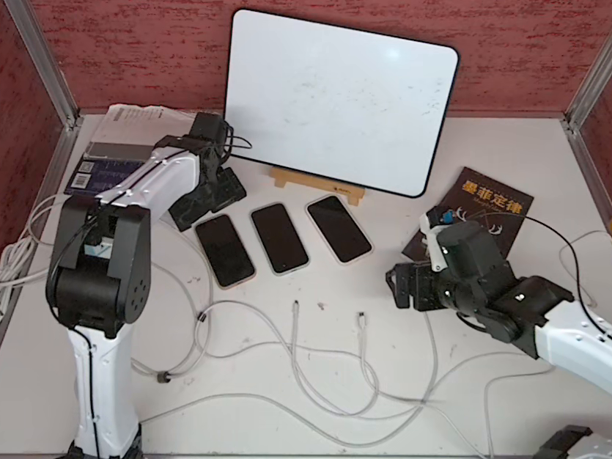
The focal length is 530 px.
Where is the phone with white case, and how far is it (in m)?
(284, 250), 0.995 m
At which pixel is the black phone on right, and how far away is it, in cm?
(344, 236), 101.3 cm
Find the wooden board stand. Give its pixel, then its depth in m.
(283, 176), 1.070 m
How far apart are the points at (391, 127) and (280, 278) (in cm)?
34.2
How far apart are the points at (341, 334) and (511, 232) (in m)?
0.38
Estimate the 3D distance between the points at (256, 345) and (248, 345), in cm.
1.5
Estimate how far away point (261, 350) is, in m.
0.88
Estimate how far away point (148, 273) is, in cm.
58.6
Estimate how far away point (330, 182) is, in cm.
104.1
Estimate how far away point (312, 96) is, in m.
1.00
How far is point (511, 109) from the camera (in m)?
1.27
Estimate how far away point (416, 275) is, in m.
0.75
